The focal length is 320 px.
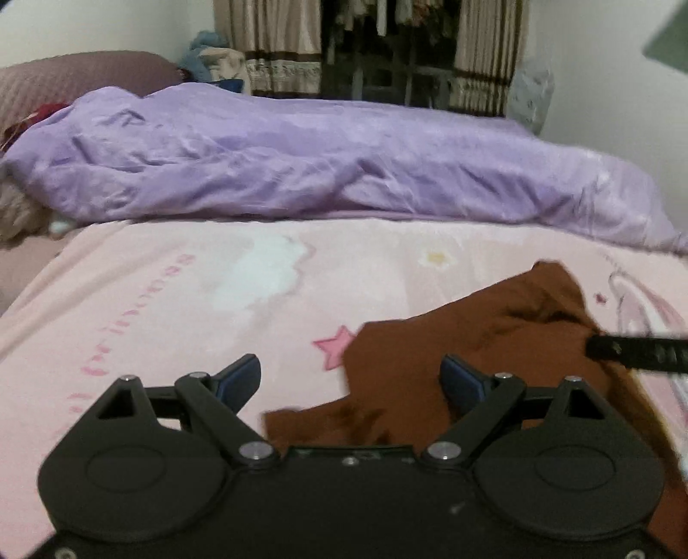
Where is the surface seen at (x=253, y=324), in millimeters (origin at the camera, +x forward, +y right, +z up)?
(282, -91, -41)

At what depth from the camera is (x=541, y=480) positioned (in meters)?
0.04

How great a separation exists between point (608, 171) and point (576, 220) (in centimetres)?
36.9

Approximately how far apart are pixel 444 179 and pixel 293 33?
2036 millimetres

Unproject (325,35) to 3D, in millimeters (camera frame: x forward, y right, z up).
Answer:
(2368, -267, 2292)

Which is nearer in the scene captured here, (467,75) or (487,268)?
(487,268)

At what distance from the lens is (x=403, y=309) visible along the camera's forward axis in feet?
1.03

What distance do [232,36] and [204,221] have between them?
231.5 centimetres

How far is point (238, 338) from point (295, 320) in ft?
0.18

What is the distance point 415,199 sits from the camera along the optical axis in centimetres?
48.2

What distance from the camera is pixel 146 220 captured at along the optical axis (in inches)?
17.08

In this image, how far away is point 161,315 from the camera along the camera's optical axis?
0.28 metres

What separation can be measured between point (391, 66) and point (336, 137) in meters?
2.88

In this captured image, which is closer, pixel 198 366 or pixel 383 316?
pixel 198 366

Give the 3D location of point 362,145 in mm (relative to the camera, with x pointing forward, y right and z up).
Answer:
(592, 17, 261)

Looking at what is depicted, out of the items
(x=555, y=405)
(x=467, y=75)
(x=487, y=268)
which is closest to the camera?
(x=555, y=405)

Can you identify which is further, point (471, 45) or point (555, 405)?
point (471, 45)

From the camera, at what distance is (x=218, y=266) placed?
0.35m

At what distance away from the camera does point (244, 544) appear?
3.4 centimetres

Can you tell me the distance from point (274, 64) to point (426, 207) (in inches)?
79.05

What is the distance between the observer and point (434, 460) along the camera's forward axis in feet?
0.18

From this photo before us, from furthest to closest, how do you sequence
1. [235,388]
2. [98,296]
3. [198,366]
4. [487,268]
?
[487,268] > [98,296] > [198,366] > [235,388]

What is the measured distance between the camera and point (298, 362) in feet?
0.83
